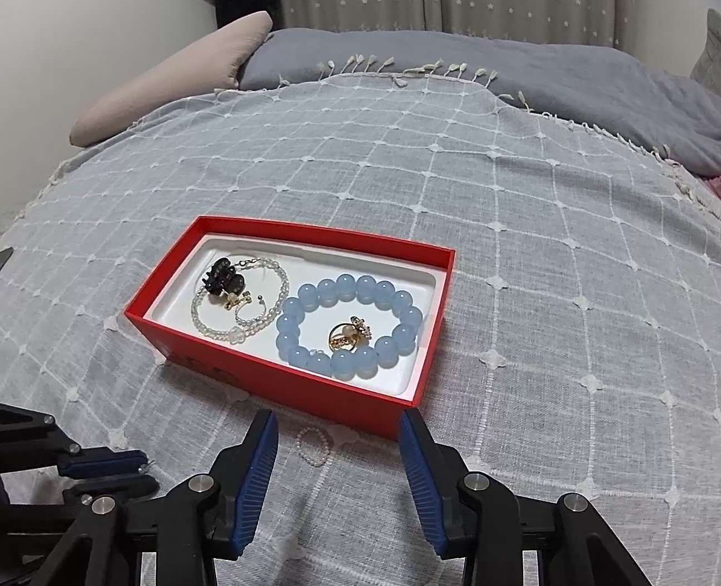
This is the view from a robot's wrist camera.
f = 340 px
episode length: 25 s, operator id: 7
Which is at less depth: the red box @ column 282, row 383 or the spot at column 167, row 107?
The closer one is the red box @ column 282, row 383.
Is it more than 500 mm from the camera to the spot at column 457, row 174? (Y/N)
N
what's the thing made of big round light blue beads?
a beaded bracelet
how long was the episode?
25 s
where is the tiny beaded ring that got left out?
it's lying on the bedspread next to the box, between the gripper's fingers.
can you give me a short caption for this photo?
a robot gripper reaches toward a small open box of jewelry on a bed.
